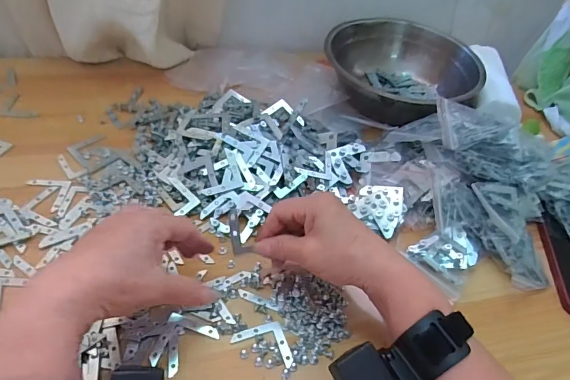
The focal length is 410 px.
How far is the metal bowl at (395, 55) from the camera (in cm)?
58.2
